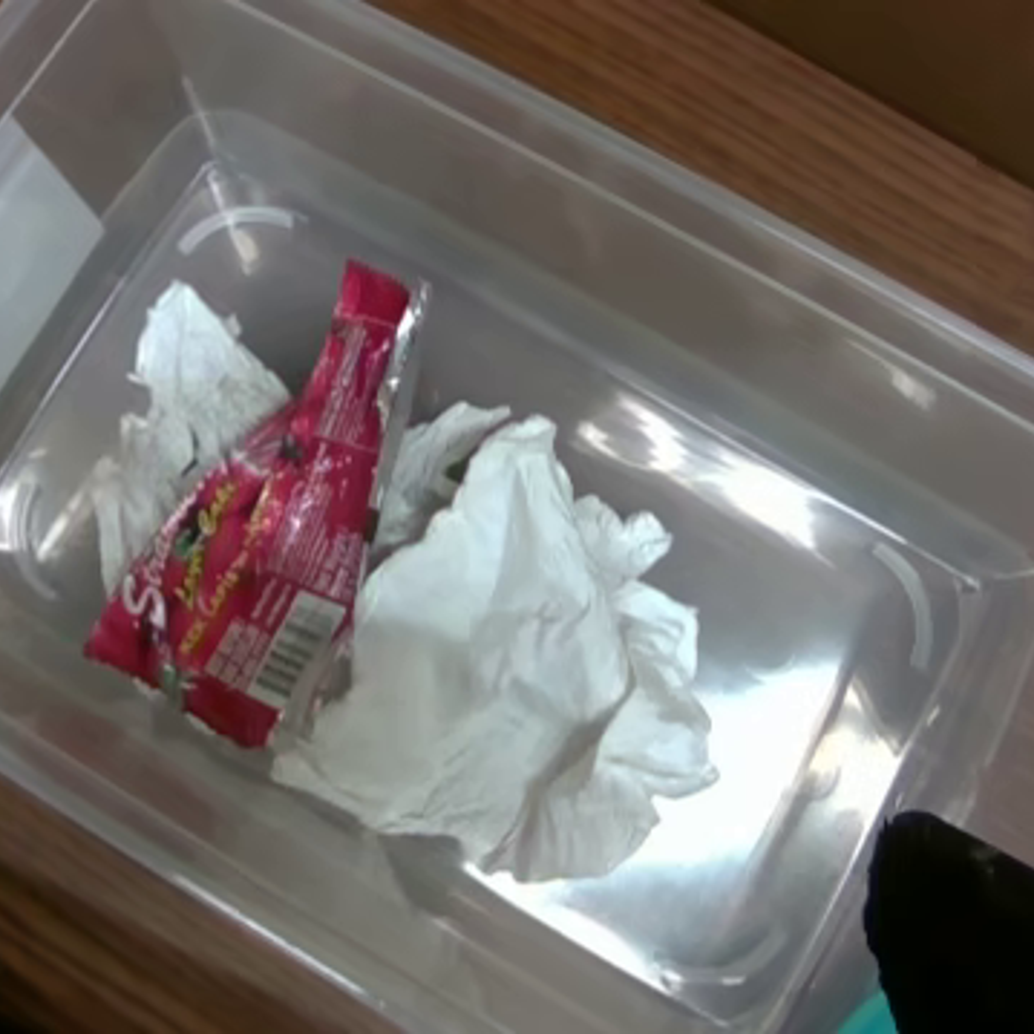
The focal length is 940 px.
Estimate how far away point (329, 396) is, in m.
0.265
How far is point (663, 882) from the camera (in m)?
0.286
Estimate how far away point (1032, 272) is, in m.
0.312
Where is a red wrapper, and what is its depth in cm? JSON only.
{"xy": [269, 531], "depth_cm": 26.7}
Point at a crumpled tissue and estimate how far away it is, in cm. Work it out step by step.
Pixel: (508, 661)
Opposite edges: (413, 834), (664, 529)
Size in the image = √((664 - 413)² + (834 - 529)²) = 395 px
Real size ≈ 11.5 cm
Depth = focal length × real size / size in the image = 940 × 11.5 / 395 = 27.4 cm
